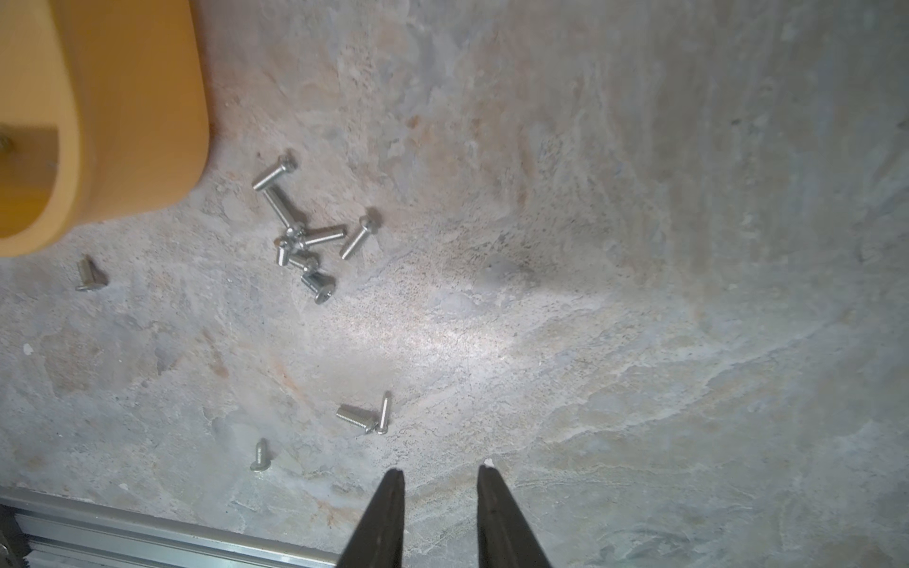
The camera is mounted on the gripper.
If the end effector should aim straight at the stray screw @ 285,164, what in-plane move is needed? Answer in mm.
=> 72 mm to the left, then 75 mm up
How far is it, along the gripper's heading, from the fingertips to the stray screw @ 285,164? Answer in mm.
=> 92 mm
